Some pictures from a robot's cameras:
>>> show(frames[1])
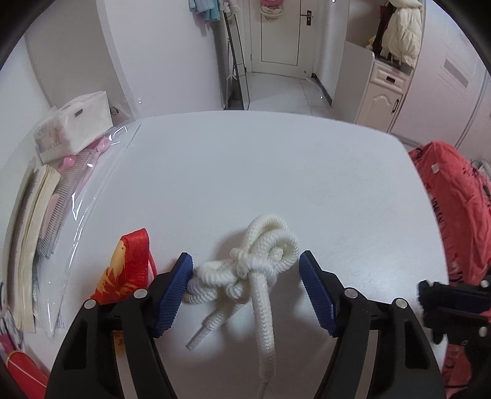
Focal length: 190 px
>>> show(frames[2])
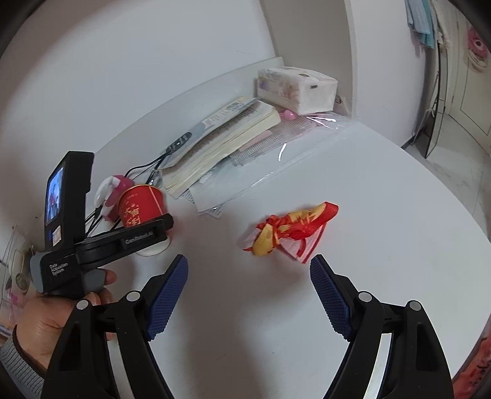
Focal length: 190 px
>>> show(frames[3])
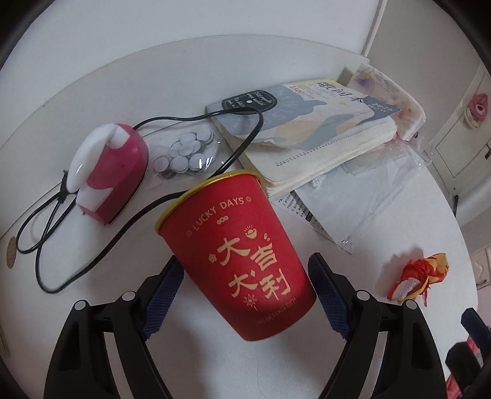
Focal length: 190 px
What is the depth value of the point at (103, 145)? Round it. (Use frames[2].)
About 0.30 m from the camera.
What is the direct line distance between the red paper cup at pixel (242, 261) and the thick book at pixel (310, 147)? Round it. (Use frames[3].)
I'd say 0.10 m.
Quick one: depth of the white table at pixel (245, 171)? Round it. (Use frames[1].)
Close to 0.17 m.
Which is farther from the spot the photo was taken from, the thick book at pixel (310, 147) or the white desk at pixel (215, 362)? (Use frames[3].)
That's the thick book.
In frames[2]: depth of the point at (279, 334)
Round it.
The camera is 0.14 m from the point at (279, 334).
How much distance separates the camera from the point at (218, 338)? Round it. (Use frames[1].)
Approximately 0.10 m.
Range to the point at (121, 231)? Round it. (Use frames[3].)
Estimated at 0.13 m.
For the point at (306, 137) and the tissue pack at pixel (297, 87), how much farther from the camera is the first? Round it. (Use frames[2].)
0.04 m, approximately.
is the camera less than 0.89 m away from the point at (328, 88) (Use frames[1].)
No
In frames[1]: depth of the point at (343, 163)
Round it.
The camera is 0.18 m from the point at (343, 163).
